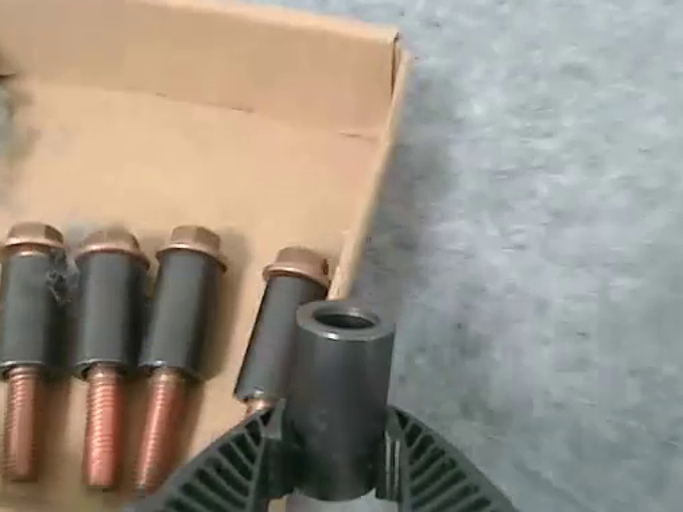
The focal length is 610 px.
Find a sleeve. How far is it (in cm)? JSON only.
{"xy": [341, 364], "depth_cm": 10.8}
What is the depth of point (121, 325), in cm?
19.1
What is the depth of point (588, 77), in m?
0.244
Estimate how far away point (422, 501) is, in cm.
10.0
